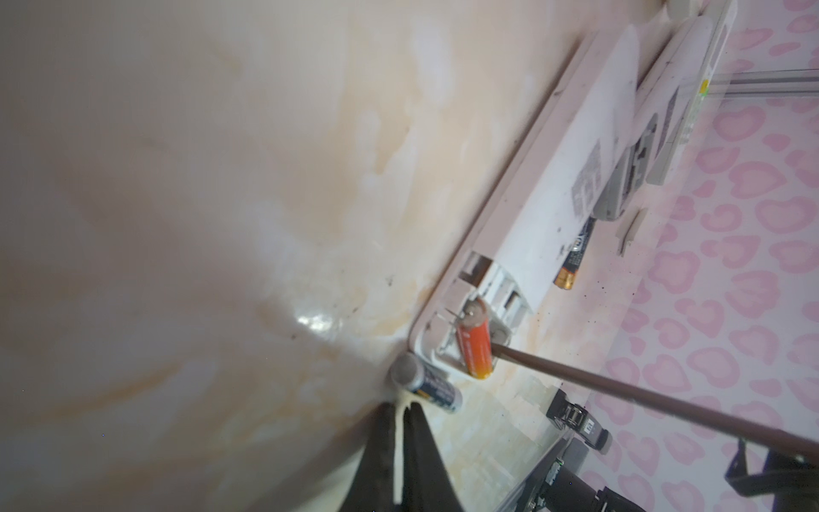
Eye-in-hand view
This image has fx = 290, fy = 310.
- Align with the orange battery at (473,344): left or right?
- Right.
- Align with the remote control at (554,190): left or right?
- Right.
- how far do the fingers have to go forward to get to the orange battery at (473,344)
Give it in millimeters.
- Around 9mm.
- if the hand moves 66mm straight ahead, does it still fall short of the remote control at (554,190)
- No.
